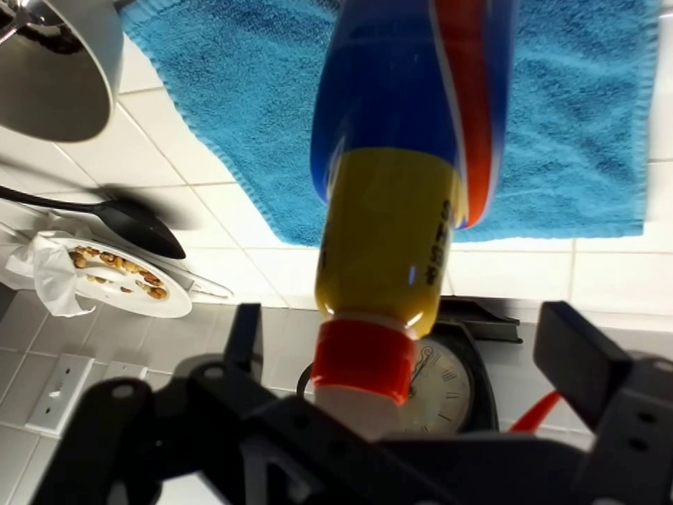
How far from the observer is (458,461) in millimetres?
91

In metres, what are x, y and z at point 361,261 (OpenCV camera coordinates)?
(0.008, 0.003, 0.166)

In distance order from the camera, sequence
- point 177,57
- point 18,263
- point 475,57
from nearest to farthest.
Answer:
point 475,57 → point 177,57 → point 18,263

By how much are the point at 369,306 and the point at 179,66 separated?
0.929 feet

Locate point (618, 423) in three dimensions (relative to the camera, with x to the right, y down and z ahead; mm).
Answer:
(49, 30, 93)

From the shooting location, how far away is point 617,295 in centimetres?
50.9

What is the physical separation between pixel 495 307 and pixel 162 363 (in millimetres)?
480

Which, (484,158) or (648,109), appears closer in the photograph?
(484,158)

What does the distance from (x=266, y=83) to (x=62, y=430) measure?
642mm

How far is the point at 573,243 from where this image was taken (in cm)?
45.1

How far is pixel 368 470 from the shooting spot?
0.256 feet

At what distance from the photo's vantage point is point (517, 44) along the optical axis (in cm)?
29.8

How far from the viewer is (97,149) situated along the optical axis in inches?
19.23

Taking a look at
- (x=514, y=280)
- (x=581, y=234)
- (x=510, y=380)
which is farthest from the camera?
(x=510, y=380)

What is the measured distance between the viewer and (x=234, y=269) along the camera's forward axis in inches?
25.84

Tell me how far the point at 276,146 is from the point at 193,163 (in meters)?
0.104

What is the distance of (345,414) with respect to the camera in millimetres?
151

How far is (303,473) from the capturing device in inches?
3.19

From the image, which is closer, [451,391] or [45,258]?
[451,391]

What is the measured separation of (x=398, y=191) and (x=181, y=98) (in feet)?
0.918

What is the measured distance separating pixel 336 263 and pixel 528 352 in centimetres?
48.2

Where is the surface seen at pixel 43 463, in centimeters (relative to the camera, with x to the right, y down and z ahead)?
(-43.1, 31.0, 72.7)

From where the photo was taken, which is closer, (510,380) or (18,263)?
(510,380)
